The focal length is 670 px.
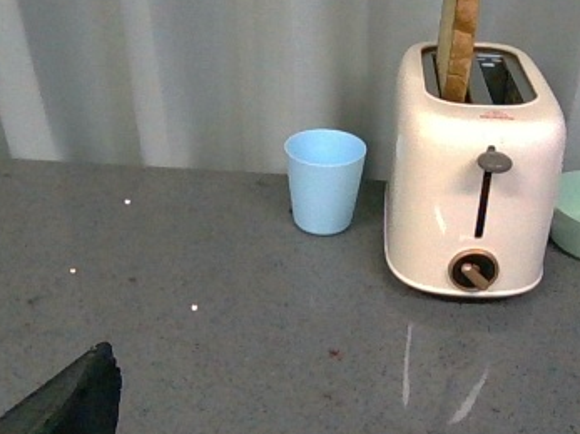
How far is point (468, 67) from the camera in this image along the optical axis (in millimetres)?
532

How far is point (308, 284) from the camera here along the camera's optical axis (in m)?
0.58

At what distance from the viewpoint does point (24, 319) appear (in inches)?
21.63

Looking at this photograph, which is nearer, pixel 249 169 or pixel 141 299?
pixel 141 299

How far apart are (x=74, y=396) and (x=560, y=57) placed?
0.67 metres

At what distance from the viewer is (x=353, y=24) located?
2.265 feet

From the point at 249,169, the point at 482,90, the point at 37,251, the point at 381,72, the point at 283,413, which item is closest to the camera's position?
the point at 283,413

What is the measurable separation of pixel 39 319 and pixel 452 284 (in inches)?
13.31

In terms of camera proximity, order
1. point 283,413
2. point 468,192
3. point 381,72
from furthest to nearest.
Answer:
point 381,72 → point 468,192 → point 283,413

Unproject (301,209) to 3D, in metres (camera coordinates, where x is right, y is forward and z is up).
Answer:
(0.012, 0.648, 0.007)

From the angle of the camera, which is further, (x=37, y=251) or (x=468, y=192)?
(x=37, y=251)

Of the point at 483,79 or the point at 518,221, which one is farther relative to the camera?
the point at 483,79

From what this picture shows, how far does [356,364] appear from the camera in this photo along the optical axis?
0.50 meters

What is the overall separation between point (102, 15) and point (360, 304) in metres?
0.41

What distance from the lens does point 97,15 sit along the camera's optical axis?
71.6cm

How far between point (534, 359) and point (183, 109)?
0.45 meters

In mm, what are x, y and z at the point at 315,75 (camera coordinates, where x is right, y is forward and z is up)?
(27, 695, 147)

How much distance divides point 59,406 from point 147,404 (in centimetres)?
40.5

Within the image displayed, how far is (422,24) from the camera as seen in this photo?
65.9 cm

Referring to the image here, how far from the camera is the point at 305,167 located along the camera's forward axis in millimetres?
617

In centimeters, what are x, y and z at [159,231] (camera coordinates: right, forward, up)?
(-12.7, 66.6, -1.4)

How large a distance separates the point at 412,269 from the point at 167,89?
1.098 feet

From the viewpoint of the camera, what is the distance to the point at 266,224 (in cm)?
67.4
